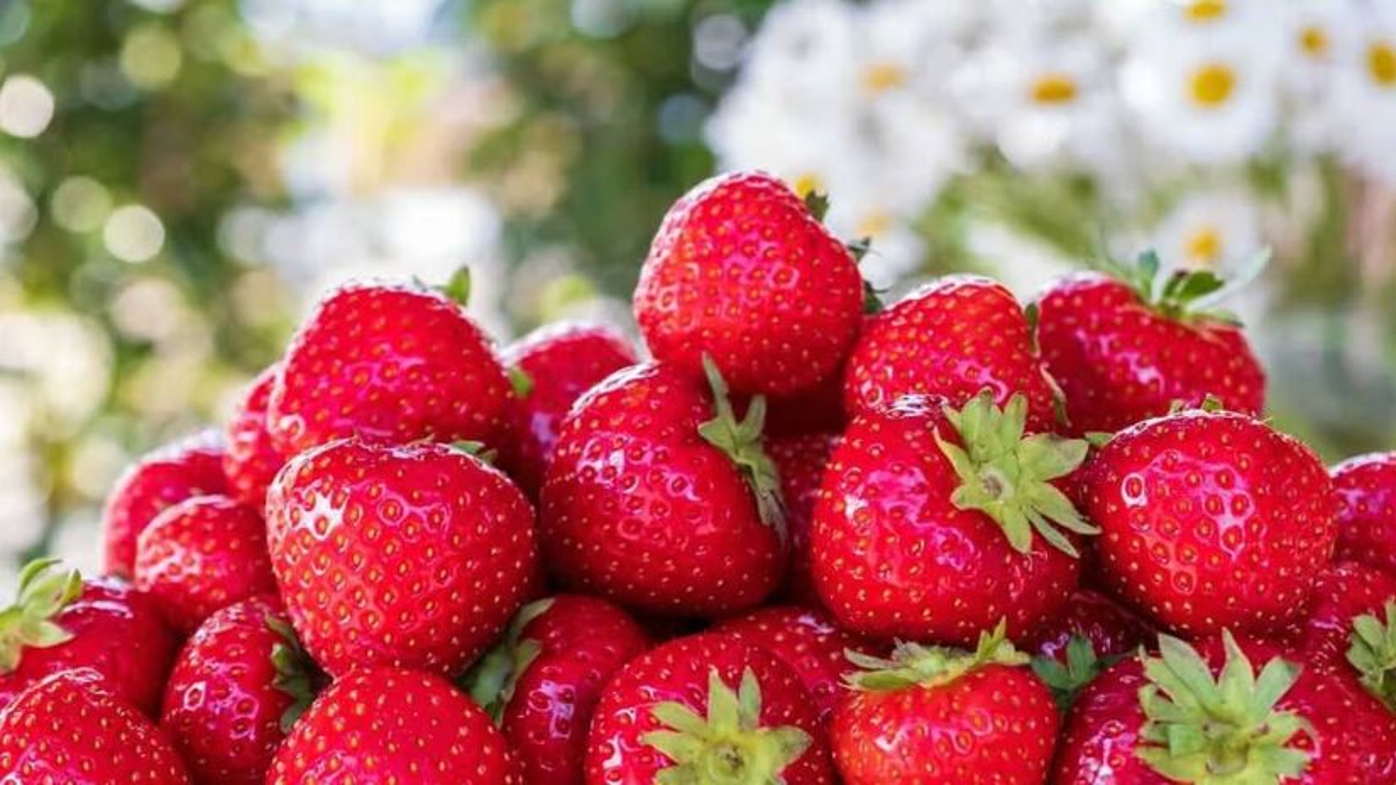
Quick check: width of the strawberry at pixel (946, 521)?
3.4 cm
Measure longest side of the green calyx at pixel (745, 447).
2.8 cm
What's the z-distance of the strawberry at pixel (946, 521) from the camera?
32.7 cm
